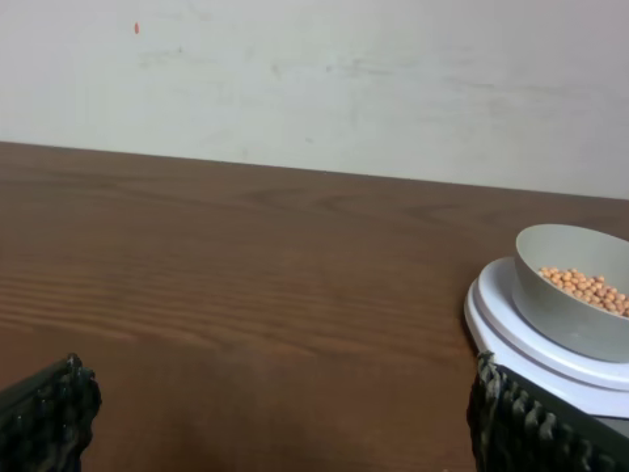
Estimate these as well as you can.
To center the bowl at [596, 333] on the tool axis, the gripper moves 193 millimetres to the right and 98 millimetres down.
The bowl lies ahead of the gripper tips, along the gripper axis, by 139 millimetres.
